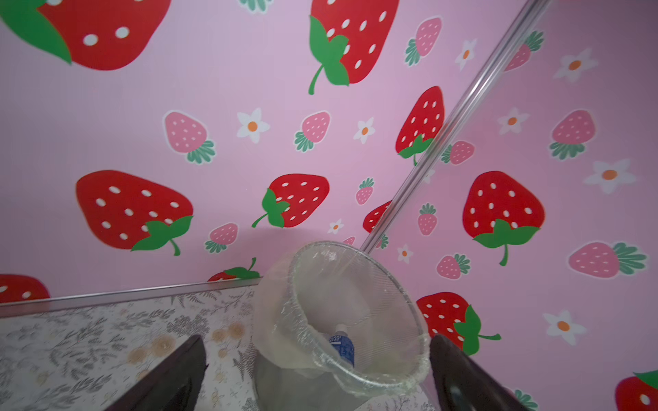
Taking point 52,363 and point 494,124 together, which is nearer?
point 52,363

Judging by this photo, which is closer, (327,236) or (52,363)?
(52,363)

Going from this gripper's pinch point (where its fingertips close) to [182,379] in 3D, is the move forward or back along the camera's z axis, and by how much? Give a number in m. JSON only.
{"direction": "back", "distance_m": 0.017}

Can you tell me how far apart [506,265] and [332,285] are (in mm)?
438

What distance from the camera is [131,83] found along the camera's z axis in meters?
0.330

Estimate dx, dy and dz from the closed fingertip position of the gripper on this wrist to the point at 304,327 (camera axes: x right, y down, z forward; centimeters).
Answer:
(-2.0, 8.8, 21.4)

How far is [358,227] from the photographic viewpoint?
0.832m

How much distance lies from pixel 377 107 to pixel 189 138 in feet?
1.350

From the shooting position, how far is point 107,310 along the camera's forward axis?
472 millimetres

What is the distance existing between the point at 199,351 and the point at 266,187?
0.477m

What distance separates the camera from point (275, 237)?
65.7 cm

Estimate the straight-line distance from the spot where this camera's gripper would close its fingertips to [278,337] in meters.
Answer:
0.265

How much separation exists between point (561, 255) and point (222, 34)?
76.2 cm

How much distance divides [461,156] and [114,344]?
3.034 ft

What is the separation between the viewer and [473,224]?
0.634 meters

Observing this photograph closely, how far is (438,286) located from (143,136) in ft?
2.617

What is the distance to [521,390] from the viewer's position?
0.536 meters

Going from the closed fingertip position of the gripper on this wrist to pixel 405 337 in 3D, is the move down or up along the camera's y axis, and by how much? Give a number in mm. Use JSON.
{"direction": "down", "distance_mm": 160}

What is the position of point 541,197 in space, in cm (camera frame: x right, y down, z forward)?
(50.7, -4.0, 52.5)

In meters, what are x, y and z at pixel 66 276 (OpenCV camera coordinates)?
(-0.495, 0.110, 0.449)

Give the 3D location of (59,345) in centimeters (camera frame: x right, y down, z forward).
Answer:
(-45.9, 21.2, 40.4)

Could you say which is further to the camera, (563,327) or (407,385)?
(563,327)

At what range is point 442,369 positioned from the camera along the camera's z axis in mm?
84

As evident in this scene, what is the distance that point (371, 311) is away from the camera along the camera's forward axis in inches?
20.58

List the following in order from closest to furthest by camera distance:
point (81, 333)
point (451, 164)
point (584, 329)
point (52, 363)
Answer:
1. point (52, 363)
2. point (81, 333)
3. point (584, 329)
4. point (451, 164)

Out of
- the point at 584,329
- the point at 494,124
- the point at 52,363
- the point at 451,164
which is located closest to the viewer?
the point at 52,363

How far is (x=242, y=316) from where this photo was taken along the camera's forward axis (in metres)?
0.589
